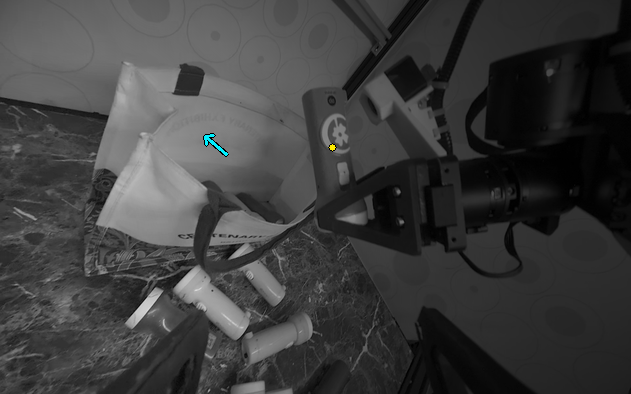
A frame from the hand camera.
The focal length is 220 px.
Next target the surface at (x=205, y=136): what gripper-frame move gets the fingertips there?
Go 18.1 centimetres left, 0.5 centimetres up and 31.3 centimetres forward.

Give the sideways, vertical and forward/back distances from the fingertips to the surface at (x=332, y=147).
Travel 1.7 centimetres right, 3.9 centimetres up and 12.0 centimetres forward.

